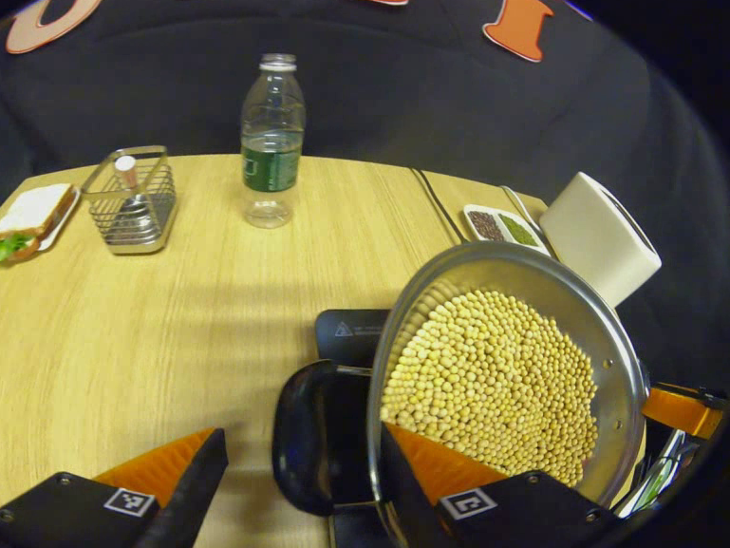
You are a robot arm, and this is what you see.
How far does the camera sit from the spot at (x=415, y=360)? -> Estimated at 19.7 centimetres.
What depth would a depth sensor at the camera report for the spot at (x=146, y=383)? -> Somewhere near 19.0 centimetres.
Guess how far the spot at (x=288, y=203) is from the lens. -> 35.2 centimetres from the camera.
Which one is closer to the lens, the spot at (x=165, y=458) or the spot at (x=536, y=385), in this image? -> The spot at (x=165, y=458) is nearer.
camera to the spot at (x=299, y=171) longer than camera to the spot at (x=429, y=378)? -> yes
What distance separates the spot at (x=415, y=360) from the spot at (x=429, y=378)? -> My estimate is 1.8 centimetres.
